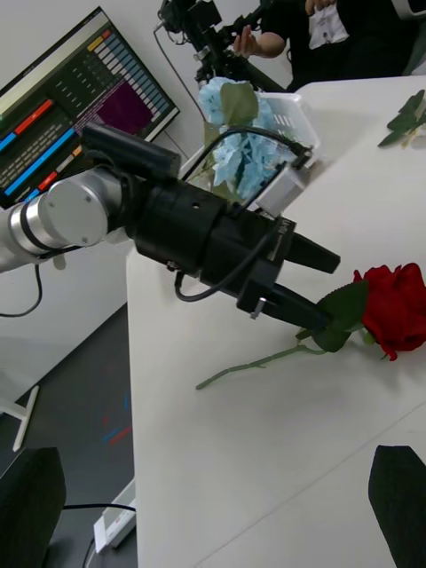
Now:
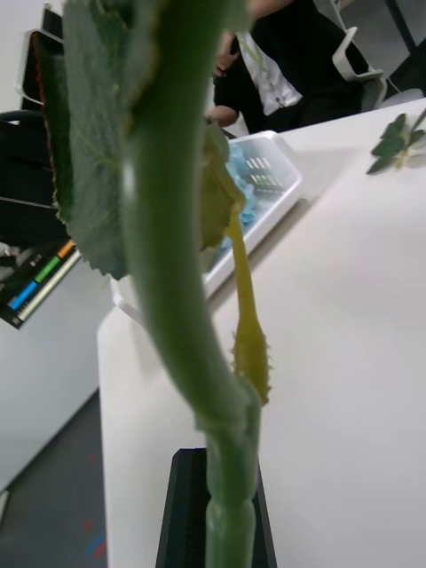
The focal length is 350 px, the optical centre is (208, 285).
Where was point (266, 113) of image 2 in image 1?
[311, 46]
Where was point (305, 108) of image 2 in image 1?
[351, 48]
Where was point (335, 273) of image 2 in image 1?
[328, 235]
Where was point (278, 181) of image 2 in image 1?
[300, 140]
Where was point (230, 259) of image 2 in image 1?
hidden
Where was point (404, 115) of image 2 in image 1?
[423, 92]
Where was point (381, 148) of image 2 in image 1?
[396, 123]
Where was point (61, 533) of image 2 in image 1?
[83, 423]
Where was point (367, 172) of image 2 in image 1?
[379, 145]
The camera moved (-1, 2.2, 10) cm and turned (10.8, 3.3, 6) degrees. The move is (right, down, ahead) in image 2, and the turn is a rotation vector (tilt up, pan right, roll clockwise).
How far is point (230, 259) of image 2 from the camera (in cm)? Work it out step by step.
In image 1: hidden, so can't triangulate
Estimated depth ~ 54.9 cm
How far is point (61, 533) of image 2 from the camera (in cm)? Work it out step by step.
In image 1: (83, 423)
Lens distortion: too large to triangulate
Estimated depth ~ 177.7 cm
